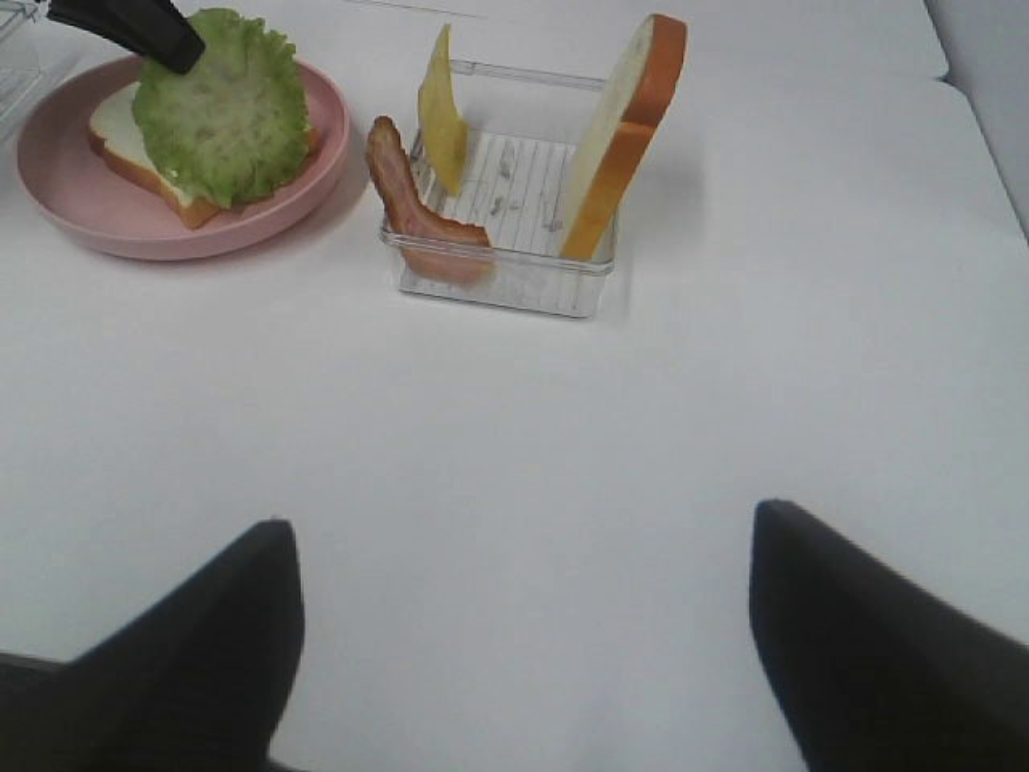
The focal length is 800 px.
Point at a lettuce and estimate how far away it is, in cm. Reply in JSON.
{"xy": [222, 127], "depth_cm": 48.7}
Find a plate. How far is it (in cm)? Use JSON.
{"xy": [98, 208], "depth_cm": 50.4}
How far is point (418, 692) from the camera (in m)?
0.33
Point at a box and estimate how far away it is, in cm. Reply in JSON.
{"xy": [526, 116], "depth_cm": 57.8}
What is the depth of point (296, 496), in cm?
39.0
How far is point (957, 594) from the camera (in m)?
0.38
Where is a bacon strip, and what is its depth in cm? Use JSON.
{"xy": [409, 216], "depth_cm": 45.3}
